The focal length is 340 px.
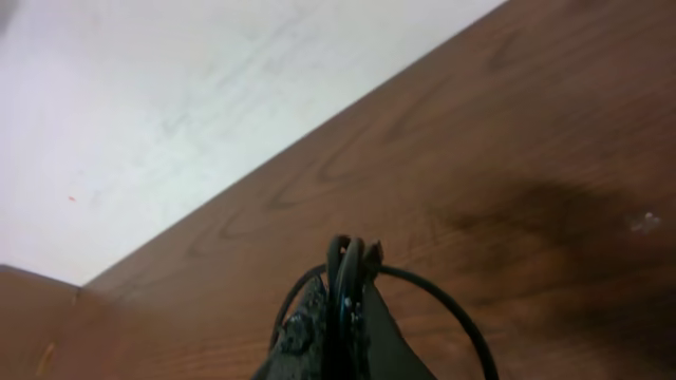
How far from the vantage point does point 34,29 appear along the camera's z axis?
15.75 inches

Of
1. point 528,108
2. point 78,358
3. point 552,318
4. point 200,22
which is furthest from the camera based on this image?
point 78,358

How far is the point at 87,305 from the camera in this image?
79.5 cm

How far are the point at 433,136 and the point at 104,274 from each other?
848mm

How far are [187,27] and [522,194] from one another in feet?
1.327

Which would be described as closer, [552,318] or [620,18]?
[552,318]

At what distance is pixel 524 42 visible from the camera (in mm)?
350

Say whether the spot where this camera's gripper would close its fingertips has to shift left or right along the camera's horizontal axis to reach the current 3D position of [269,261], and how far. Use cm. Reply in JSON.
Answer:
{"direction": "left", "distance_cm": 8.3}

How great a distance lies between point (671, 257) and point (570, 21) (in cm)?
23.9

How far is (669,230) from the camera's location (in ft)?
0.674

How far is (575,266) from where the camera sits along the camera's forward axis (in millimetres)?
226

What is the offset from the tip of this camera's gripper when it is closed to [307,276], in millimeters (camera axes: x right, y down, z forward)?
(-29, 61, 282)

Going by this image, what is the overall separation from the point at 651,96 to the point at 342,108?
34.0cm

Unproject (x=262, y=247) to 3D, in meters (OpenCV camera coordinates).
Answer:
(-0.097, 0.080, 0.462)

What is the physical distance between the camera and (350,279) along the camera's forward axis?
8.8cm

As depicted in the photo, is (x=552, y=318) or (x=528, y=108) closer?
(x=552, y=318)

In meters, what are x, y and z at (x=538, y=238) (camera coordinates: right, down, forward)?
(0.149, 0.036, 0.250)

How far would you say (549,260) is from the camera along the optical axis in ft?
0.779

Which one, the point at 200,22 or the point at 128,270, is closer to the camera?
the point at 200,22

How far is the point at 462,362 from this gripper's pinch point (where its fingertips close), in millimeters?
193

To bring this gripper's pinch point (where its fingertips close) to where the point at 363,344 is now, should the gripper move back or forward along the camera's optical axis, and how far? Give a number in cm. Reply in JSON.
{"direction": "back", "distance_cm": 2.8}

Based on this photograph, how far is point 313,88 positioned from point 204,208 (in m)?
0.325

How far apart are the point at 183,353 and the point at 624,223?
500mm

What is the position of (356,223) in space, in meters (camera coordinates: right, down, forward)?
(0.024, 0.038, 0.374)

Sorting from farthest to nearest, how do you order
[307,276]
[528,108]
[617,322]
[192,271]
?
[192,271] → [307,276] → [528,108] → [617,322]

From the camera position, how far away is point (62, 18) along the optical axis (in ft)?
1.289

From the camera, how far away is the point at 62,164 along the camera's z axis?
0.549 m
